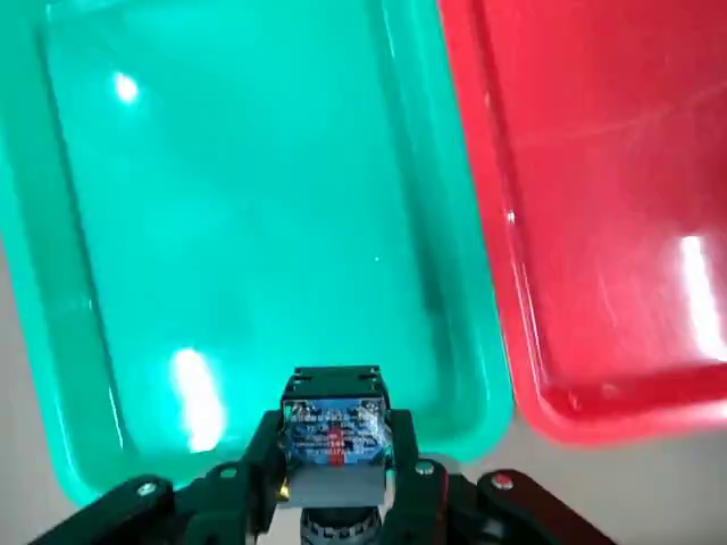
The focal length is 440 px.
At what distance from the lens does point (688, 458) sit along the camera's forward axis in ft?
0.847

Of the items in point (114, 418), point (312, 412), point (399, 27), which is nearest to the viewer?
point (312, 412)

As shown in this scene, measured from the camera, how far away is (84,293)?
0.275 meters

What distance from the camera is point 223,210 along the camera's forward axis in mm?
271

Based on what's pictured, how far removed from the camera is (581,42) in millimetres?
254

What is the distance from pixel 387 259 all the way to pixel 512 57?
0.458 feet

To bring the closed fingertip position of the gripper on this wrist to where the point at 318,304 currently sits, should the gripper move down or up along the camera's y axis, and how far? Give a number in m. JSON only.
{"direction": "up", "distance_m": 0.036}

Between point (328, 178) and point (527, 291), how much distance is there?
13.6 centimetres

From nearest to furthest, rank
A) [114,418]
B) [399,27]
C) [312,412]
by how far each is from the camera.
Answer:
[312,412], [399,27], [114,418]

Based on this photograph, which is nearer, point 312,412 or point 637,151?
point 312,412

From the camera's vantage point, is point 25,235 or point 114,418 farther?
point 114,418

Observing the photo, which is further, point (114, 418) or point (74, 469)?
point (114, 418)

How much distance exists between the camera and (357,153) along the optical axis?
0.264m

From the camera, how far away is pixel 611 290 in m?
0.257

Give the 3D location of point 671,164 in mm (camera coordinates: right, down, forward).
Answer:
(178, -64, 252)

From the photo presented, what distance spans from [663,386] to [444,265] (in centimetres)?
14.4

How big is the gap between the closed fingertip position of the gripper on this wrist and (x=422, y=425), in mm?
115

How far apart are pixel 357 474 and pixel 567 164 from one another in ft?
0.705

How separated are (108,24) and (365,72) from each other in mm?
164

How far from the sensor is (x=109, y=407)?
276mm

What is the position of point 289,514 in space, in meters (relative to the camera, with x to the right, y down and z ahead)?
(-0.048, 0.152, 0.276)

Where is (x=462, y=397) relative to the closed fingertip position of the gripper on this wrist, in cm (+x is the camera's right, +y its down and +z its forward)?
(6.5, 1.7, 10.0)

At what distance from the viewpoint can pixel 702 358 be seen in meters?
0.254

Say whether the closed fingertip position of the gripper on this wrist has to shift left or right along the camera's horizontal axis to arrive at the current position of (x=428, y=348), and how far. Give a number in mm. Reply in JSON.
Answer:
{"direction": "right", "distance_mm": 47}

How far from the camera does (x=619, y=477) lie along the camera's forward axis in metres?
0.261

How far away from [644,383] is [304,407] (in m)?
0.221

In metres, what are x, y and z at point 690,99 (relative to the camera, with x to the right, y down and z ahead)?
(0.187, -0.101, 0.251)
